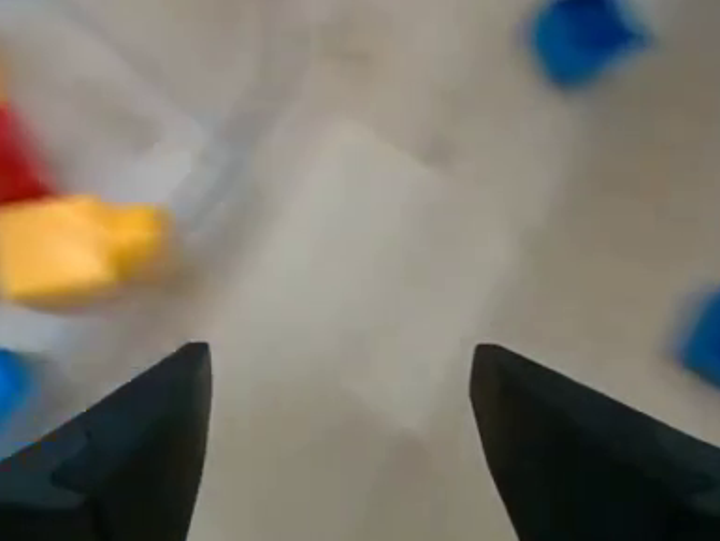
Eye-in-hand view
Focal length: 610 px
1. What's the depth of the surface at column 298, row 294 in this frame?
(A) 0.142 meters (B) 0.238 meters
(B) 0.238 meters
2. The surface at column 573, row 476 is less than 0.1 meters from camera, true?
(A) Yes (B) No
(A) Yes
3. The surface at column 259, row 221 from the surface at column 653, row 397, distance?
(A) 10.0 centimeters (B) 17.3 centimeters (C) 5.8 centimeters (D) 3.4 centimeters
(B) 17.3 centimeters
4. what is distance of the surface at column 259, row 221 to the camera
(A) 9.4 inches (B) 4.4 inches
(A) 9.4 inches
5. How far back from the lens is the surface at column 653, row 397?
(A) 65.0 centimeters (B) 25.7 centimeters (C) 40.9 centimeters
(B) 25.7 centimeters
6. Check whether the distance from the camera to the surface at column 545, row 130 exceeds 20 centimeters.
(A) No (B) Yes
(B) Yes
